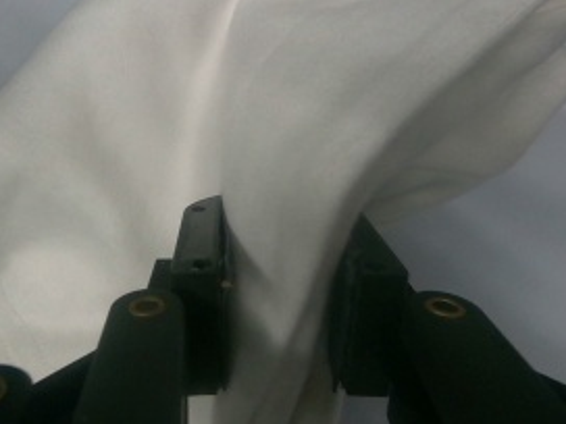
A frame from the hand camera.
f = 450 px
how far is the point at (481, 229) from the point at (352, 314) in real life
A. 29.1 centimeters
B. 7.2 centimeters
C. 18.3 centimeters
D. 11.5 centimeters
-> D. 11.5 centimeters
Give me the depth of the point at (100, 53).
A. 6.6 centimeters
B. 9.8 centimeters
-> B. 9.8 centimeters
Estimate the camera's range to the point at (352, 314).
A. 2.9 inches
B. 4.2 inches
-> A. 2.9 inches
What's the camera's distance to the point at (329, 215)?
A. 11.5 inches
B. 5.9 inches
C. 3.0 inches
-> C. 3.0 inches
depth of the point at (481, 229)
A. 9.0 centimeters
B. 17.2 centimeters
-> B. 17.2 centimeters
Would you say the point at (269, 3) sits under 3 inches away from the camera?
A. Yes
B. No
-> B. No
